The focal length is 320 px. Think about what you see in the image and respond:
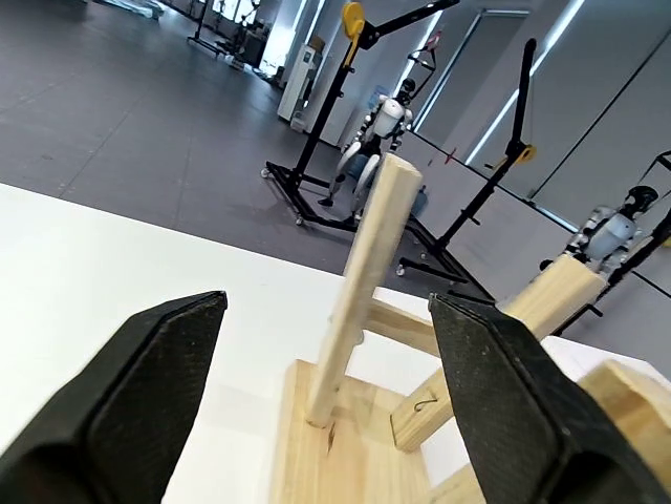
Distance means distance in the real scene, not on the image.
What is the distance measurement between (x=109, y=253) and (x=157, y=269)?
49 millimetres

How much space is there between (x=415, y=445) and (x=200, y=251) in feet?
1.105

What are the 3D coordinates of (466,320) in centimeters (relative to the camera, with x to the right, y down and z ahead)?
(3.3, 1.2, 8.0)

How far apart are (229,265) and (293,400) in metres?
0.213

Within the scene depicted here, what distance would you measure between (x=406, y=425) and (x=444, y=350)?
0.777 feet

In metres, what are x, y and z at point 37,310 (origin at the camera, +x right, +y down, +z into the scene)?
(-0.244, 0.029, 0.259)

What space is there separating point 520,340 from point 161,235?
0.431m

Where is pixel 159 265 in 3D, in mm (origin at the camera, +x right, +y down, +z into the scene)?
(-200, -11, 364)

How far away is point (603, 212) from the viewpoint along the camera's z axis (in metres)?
1.772

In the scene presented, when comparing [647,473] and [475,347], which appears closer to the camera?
[647,473]

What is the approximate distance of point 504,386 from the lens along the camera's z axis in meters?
0.063

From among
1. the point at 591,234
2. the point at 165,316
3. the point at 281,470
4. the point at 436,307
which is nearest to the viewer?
the point at 165,316

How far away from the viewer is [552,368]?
0.062m

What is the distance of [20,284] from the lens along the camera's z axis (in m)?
0.268

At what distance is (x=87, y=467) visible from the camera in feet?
0.159

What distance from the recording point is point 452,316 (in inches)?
3.42

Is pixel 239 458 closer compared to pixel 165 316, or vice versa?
pixel 165 316

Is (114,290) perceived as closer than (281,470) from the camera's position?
No

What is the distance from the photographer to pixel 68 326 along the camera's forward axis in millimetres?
262

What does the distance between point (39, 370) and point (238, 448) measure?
6.09 inches

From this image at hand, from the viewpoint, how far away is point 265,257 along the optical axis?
1.579ft

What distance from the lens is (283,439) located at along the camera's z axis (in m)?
0.260

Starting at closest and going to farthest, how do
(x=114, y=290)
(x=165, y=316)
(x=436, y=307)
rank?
(x=165, y=316) < (x=436, y=307) < (x=114, y=290)
